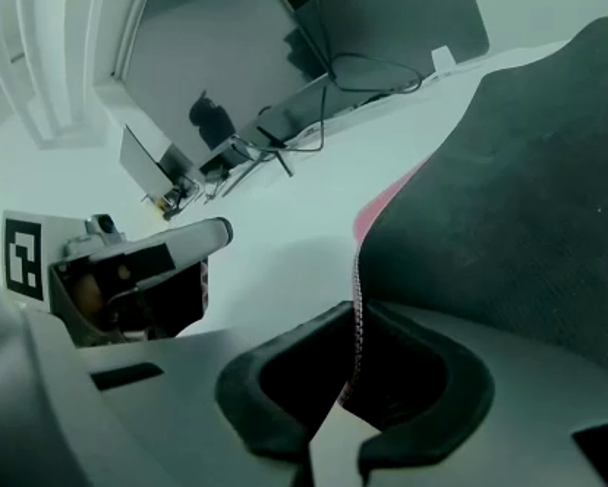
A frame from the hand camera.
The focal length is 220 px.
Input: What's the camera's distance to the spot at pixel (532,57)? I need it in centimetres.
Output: 14.3
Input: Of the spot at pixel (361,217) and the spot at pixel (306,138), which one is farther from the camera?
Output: spot at pixel (306,138)
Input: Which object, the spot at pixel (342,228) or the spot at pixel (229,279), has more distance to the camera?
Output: spot at pixel (229,279)
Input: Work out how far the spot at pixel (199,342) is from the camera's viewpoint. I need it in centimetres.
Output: 28.3
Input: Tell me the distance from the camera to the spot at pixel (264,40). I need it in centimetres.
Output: 25.4
